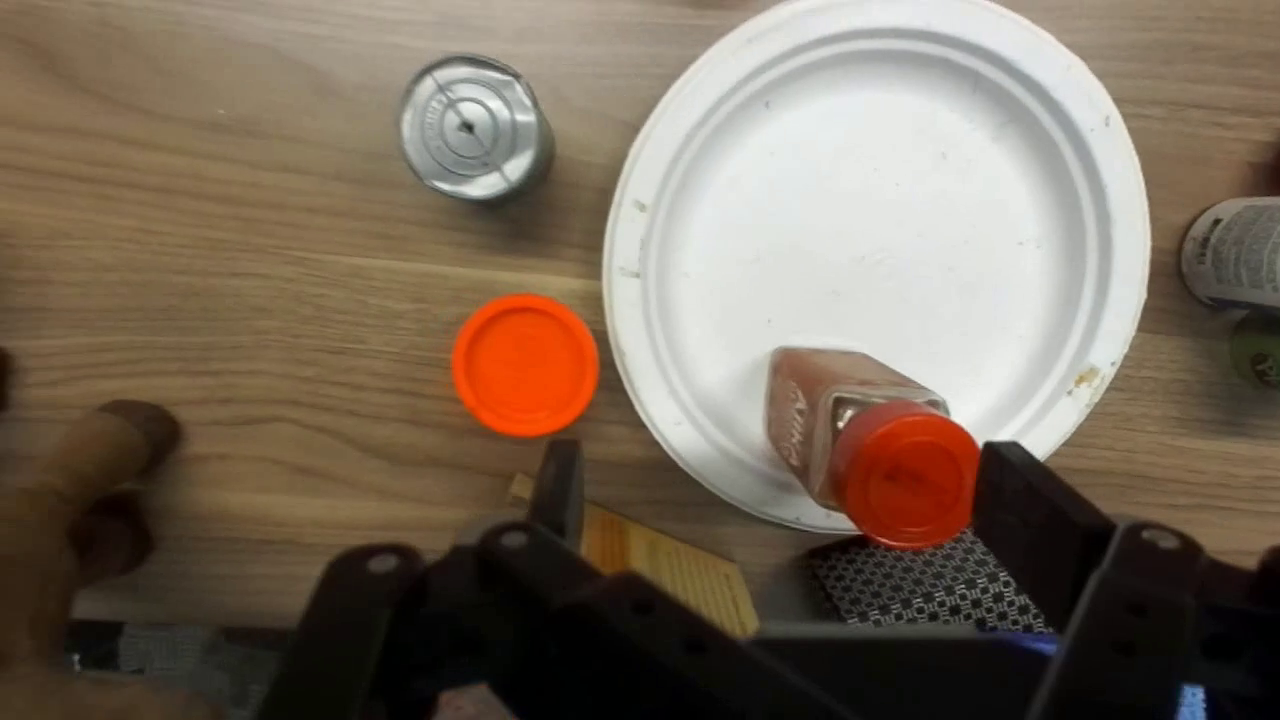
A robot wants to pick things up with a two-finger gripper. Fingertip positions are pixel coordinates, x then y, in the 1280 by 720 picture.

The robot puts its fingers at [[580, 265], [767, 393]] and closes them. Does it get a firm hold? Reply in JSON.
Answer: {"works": false, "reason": "slips"}

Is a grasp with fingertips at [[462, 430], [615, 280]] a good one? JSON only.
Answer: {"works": true}

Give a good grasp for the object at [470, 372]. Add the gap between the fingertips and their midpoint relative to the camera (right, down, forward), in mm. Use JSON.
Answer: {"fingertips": [[446, 309], [618, 390]], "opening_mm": 73, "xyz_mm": [-43, -5, 284]}

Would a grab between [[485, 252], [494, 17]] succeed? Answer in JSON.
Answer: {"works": true}

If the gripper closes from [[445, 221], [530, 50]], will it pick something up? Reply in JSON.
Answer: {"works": true}

